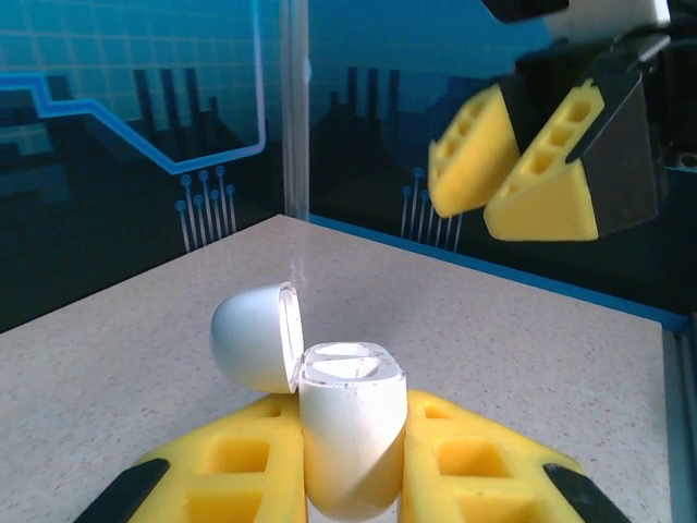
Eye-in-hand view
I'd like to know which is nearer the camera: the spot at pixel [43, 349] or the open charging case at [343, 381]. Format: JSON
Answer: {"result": "open charging case at [343, 381]"}
